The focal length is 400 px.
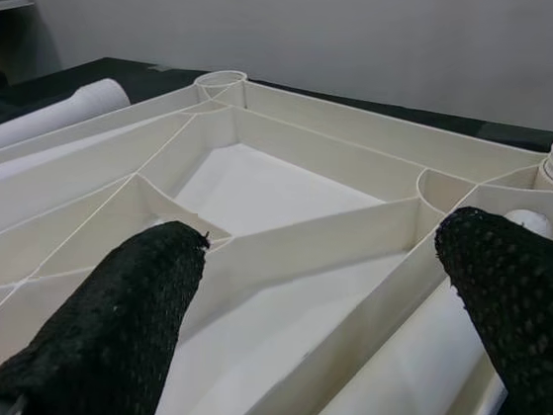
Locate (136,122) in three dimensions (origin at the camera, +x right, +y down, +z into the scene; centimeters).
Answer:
(-12.3, -7.5, 35.5)

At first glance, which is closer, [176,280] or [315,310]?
[176,280]

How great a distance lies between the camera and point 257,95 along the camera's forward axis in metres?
0.373

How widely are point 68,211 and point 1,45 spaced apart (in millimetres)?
778

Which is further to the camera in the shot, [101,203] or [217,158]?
[217,158]

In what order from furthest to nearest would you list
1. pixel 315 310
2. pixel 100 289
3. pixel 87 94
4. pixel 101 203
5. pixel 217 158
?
pixel 87 94, pixel 217 158, pixel 101 203, pixel 315 310, pixel 100 289

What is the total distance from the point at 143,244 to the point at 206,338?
0.109 metres

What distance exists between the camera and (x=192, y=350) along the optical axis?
17.4 cm

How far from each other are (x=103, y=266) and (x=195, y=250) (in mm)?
23

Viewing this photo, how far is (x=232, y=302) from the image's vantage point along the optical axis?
19.4 centimetres

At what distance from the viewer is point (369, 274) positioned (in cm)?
20.9

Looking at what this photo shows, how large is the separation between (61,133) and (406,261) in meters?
0.287

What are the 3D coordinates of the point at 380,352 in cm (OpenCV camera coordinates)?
(3.6, 5.1, 14.0)

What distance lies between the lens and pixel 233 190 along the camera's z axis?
0.283 m

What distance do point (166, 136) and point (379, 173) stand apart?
0.179 meters

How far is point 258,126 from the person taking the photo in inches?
13.15

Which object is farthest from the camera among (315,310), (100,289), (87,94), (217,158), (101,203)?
(87,94)

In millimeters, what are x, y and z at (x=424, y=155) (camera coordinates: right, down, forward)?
(101, -36, 269)

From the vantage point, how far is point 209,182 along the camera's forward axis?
11.60 inches

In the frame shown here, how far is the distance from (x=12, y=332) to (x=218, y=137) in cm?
21.4

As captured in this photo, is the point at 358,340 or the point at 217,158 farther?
the point at 217,158

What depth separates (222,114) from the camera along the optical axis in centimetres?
35.2

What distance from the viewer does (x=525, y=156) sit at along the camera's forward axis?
231 mm
